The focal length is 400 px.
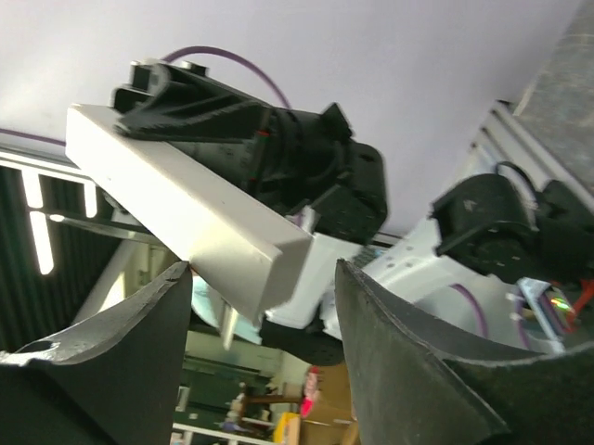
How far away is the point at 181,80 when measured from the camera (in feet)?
0.840

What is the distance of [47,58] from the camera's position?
2.016 ft

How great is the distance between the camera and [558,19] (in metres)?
0.567

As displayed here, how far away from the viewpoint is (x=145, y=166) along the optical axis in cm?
15.6

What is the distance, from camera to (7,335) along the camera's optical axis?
2958 mm

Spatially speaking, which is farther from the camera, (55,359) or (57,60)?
(57,60)

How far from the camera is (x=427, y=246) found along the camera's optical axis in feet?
1.325

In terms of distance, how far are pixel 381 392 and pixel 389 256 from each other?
363 millimetres

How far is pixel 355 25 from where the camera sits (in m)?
0.579

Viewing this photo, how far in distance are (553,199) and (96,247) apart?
442.8cm

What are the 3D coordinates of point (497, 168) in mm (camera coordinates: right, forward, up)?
(279, 581, 76)

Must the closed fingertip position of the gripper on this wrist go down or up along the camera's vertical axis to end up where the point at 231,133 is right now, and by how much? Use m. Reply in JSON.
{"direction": "up", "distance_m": 0.066}

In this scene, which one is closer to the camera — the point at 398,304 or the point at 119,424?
the point at 119,424

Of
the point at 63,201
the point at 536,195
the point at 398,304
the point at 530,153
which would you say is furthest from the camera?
the point at 63,201

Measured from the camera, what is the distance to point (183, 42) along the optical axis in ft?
1.956

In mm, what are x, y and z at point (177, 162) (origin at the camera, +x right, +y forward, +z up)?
(-51, 167, 25)

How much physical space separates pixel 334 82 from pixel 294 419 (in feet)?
10.012

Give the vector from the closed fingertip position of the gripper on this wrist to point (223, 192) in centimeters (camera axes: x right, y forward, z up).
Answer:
(-1.6, 0.5, 2.9)

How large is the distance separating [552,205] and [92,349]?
508 millimetres

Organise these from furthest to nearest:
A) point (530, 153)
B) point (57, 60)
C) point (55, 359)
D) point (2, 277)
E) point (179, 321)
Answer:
point (2, 277) > point (57, 60) > point (530, 153) > point (179, 321) > point (55, 359)

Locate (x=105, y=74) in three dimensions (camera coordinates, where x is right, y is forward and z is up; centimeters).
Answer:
(-31.3, 62.8, 24.1)

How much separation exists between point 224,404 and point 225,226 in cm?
535.4

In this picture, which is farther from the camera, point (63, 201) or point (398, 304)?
point (63, 201)

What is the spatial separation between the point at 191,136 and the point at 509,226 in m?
0.283

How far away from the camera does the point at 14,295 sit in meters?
2.951

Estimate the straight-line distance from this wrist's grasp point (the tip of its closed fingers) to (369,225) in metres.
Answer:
0.223

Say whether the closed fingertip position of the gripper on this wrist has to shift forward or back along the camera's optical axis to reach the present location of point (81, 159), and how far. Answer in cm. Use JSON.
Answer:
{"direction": "forward", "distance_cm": 4.2}
